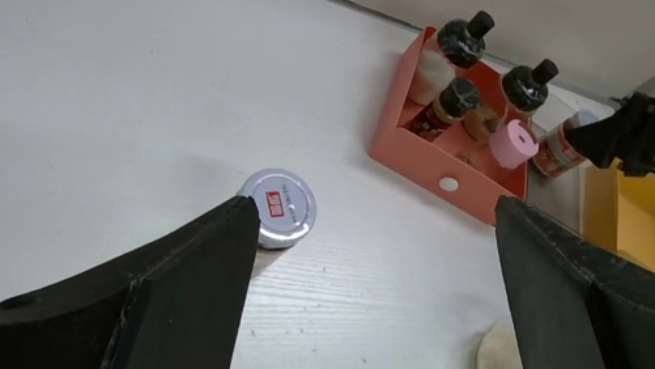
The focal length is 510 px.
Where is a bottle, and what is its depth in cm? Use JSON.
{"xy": [454, 47], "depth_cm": 59.1}
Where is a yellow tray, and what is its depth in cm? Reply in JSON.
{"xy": [637, 217], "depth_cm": 82.2}
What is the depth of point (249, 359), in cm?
41.2
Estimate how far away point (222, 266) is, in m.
0.120
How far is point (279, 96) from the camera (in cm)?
55.2
